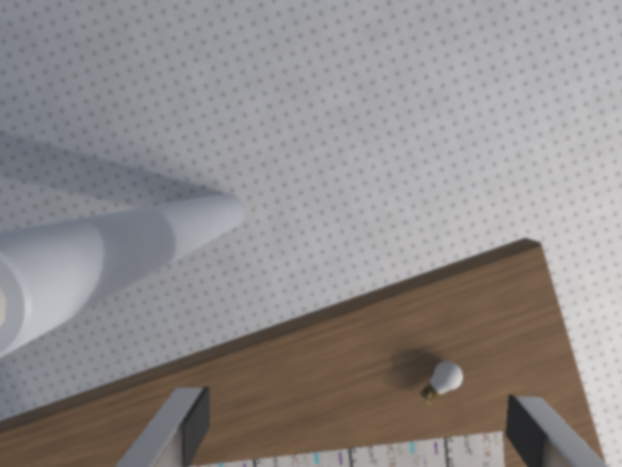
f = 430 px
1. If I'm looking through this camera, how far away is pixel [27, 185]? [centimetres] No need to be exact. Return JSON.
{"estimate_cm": 111}
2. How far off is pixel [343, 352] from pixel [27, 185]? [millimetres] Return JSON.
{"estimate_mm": 1100}
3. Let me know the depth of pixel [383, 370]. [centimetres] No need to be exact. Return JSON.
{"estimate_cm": 32}
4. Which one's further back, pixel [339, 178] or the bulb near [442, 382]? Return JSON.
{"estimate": "pixel [339, 178]"}
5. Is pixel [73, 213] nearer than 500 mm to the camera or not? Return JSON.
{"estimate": false}
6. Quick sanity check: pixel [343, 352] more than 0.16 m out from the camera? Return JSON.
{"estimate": true}
